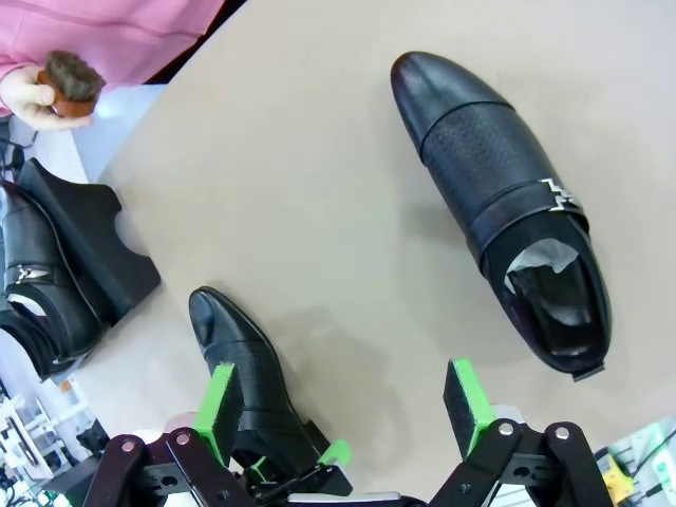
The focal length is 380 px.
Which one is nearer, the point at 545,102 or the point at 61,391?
the point at 545,102

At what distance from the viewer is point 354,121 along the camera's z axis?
0.325 metres

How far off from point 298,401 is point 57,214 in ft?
1.228

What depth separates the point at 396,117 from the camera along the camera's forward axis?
310mm

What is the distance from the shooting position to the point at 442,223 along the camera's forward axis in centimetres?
31.8

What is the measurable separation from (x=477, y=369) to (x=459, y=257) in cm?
11.0

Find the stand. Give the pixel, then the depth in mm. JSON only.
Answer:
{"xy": [107, 248], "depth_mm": 414}

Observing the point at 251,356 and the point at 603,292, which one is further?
the point at 251,356

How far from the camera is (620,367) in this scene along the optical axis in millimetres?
280

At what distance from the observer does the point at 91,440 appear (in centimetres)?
231.3

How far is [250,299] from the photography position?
0.417 meters

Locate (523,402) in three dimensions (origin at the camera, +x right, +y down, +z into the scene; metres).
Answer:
(0.180, 0.136, 0.326)

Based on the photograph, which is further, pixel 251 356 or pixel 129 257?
pixel 129 257

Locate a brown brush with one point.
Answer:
(73,79)

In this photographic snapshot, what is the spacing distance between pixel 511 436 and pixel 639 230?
0.889 feet

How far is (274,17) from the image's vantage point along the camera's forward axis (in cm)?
32.6

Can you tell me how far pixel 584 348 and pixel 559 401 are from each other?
5.14 inches

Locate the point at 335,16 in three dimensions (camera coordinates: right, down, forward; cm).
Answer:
(-0.2, -22.7, 30.4)

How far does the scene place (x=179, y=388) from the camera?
514 millimetres
